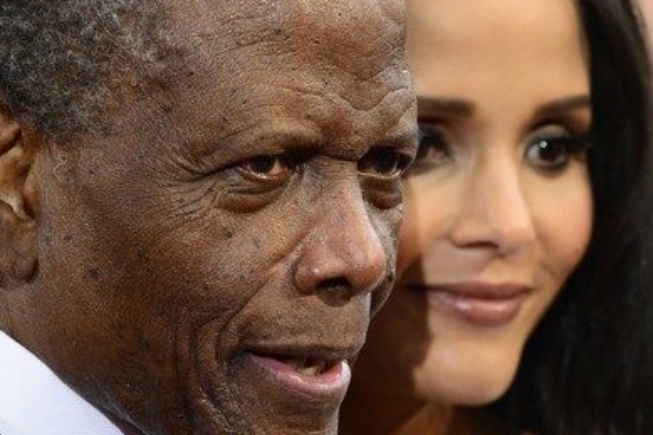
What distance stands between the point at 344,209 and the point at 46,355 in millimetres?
289

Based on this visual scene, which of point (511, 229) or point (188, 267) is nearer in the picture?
point (188, 267)

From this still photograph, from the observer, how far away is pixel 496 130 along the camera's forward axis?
5.07 metres

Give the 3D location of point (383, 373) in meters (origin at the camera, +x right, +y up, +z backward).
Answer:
(0.07, -0.18, -5.20)

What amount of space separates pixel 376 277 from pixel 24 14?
416mm

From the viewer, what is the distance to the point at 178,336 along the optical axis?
379cm

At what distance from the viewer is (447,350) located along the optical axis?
512cm

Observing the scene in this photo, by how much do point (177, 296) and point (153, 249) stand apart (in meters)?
0.05

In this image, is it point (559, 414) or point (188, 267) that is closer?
point (188, 267)

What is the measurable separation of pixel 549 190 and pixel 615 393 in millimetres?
455

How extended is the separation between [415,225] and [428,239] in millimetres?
22

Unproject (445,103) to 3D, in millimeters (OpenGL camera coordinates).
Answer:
(134, 128, -4997)

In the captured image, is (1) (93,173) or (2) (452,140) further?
(2) (452,140)

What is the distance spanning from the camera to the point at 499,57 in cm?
506

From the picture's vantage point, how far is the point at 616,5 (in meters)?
5.37

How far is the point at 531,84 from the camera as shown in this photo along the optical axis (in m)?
5.10

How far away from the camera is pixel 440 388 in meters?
5.14

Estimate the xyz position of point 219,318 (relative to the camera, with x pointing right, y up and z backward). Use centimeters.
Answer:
(-9, -9, -379)

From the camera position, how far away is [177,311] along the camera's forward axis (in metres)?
3.77

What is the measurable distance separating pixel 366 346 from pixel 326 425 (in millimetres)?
1222

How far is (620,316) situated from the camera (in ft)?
18.5
